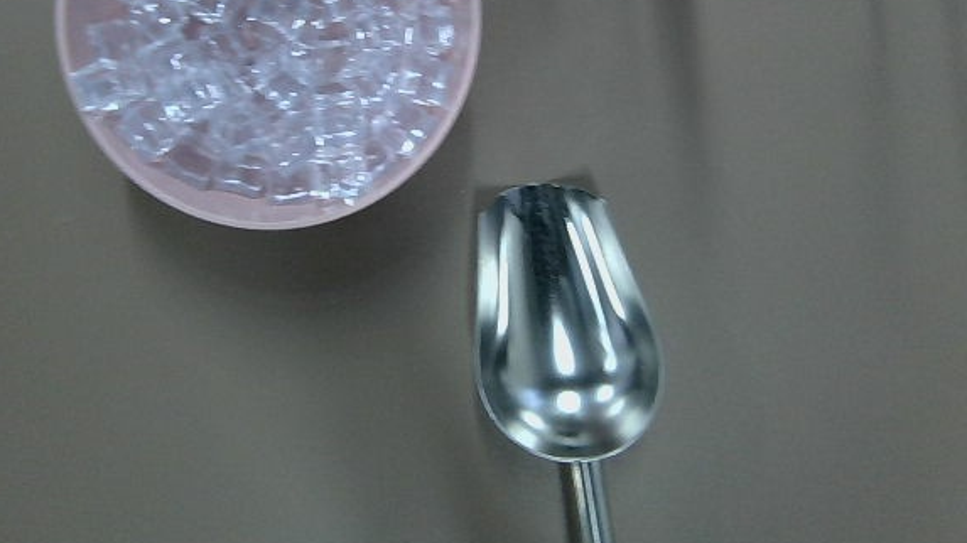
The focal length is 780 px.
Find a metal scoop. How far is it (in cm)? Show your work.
Pixel: (567, 353)
Edges: (476, 376), (659, 376)
Size in the image = 659 - 476 = 183 px
Real size ≈ 10.0 cm
Depth = focal length × real size / size in the image = 780 × 10.0 / 183 = 42.6 cm
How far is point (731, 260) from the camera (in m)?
0.450
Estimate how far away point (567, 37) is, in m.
0.459
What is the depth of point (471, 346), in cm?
45.8
